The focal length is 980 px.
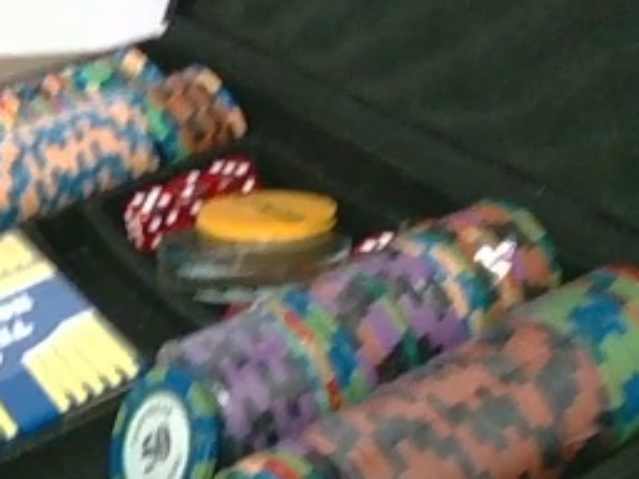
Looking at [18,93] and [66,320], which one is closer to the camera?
[66,320]

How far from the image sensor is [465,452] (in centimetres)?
21.2

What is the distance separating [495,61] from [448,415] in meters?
0.153

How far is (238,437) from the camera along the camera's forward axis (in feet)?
0.739

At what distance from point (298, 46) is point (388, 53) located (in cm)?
4.8

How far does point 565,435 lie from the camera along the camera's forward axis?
224 millimetres

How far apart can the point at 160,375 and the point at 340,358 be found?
0.044 meters

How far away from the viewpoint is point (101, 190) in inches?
13.58

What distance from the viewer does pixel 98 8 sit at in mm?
509

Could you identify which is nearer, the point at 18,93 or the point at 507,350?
the point at 507,350

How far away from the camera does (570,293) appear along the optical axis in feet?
0.834

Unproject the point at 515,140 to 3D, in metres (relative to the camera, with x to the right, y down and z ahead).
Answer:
(0.061, -0.031, 0.323)

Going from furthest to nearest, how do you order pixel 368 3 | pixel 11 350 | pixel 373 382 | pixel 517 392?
pixel 368 3, pixel 11 350, pixel 373 382, pixel 517 392

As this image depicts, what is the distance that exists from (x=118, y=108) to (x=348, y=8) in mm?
97

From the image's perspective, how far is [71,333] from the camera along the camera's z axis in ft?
0.893

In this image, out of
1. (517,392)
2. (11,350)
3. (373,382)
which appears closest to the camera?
(517,392)

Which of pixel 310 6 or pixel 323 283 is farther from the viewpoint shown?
pixel 310 6

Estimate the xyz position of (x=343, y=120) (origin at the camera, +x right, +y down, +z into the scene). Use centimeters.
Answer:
(0.8, -4.3, 35.8)

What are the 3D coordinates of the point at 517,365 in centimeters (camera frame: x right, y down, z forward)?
(4.4, 2.9, 23.0)

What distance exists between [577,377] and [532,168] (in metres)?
0.103

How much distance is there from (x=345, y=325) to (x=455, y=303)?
32mm

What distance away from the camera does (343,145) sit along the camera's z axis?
0.349m

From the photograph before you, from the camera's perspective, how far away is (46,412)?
9.68 inches
